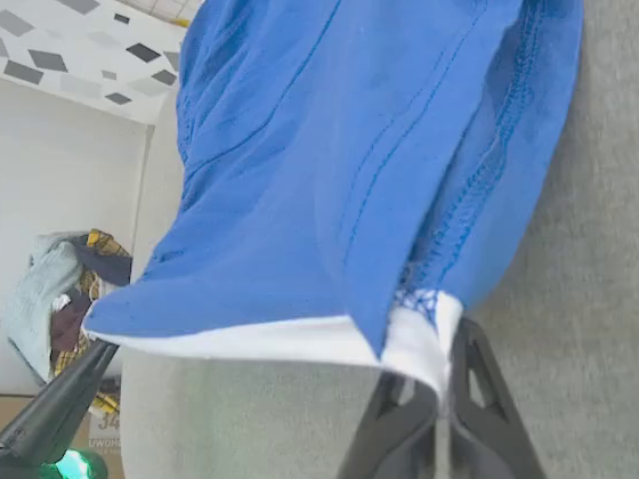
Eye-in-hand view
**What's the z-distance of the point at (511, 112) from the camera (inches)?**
6.2 inches

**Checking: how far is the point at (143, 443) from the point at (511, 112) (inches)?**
19.1 inches

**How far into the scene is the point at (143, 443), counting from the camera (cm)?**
53.4 centimeters

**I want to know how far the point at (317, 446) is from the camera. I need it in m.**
0.268 meters

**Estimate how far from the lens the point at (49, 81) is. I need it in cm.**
166.4 centimeters

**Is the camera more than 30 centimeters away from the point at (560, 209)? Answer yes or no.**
no

